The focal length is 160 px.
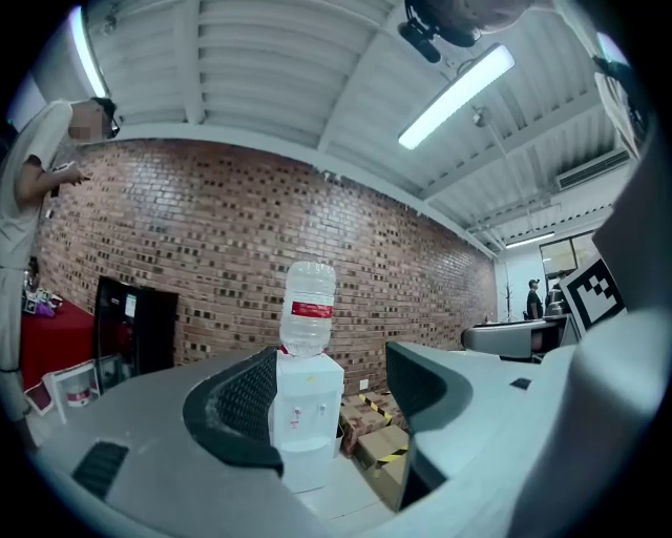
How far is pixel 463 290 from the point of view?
7.721ft

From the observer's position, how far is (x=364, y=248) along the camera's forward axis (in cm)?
154.5

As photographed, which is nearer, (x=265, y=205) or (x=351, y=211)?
(x=265, y=205)

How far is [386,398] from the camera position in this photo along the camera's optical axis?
1144mm

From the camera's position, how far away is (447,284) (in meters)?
2.125

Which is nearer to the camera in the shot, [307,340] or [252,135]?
[307,340]

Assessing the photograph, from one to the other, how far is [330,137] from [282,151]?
1.701 feet

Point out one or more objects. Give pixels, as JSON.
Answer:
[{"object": "dispenser", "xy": [310, 421]}]

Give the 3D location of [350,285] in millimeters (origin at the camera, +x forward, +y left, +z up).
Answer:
(1407, -134, -159)

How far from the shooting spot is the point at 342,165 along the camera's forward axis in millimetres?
1643

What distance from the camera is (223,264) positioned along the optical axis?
1006mm

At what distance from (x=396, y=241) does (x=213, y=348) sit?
199.0cm

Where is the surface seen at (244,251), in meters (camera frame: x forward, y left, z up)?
(1.083, 0.676, 0.118)

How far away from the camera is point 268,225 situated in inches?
46.81

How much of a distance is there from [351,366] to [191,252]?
5.187 feet

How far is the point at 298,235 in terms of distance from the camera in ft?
4.206

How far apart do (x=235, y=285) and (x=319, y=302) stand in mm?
730

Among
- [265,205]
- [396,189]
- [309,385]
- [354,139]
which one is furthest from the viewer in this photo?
[396,189]
